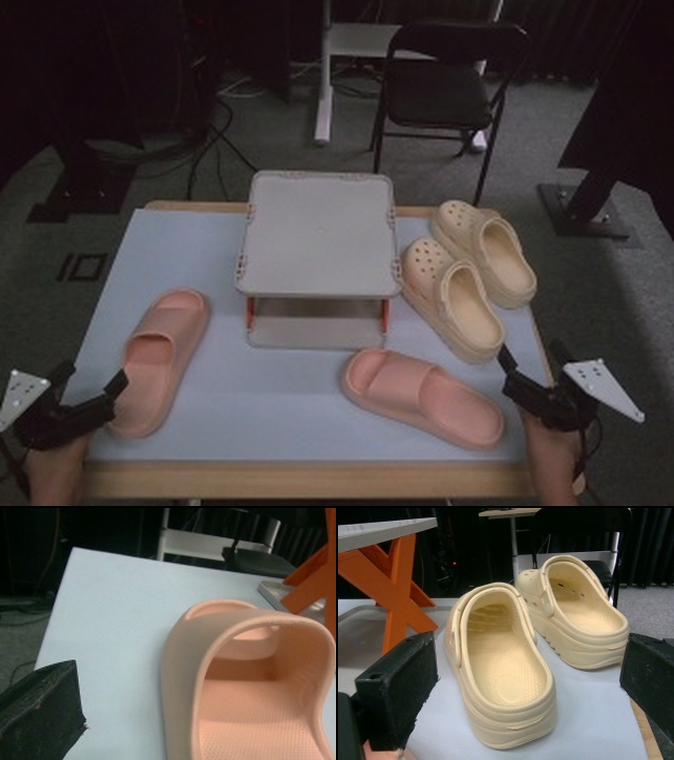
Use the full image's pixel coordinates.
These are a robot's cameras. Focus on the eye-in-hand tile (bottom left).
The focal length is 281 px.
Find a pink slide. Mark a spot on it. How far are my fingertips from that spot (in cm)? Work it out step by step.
Where the fingertips would meet: pixel (214, 680), depth ≈ 11.4 cm
Pink slide: pixel (253, 720), depth ≈ 19.9 cm
Ahead = object depth - fingertip depth = 19.9 - 11.4 = 8.5 cm
Right of the fingertips ≈ 3.5 cm
Down from the fingertips ≈ 3.4 cm
Distance = √(ahead² + right² + down²) = √(8.5² + 3.5² + 3.4²) = 9.8 cm
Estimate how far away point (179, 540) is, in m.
1.837
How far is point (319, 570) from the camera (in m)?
0.310
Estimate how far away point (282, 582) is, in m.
0.458
